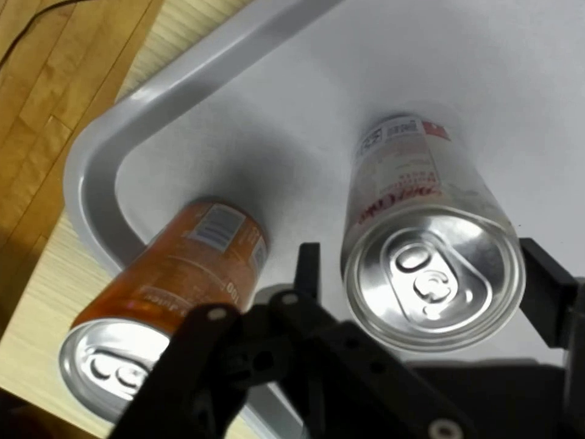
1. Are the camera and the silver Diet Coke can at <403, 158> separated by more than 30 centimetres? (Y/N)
N
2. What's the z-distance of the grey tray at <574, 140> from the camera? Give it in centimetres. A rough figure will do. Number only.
20
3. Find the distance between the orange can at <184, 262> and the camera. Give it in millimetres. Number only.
189
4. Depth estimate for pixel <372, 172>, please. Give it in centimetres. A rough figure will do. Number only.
16
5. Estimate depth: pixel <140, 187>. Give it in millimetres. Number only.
255
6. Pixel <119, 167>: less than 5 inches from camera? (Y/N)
N
